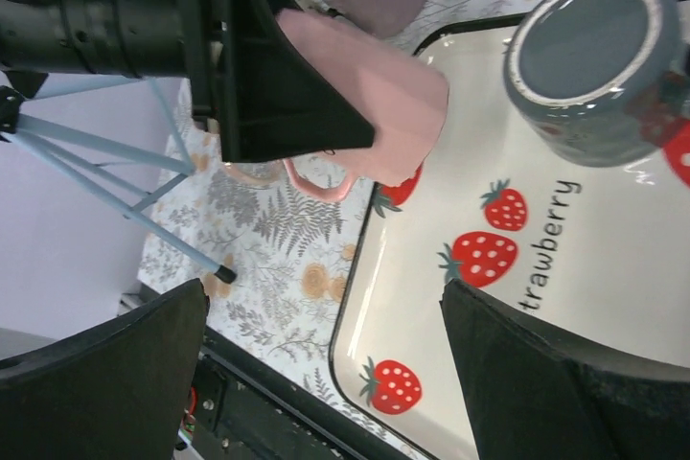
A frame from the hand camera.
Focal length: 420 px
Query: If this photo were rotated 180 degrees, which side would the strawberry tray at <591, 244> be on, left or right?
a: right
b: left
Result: b
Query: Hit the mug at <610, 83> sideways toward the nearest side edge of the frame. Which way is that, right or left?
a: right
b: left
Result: a
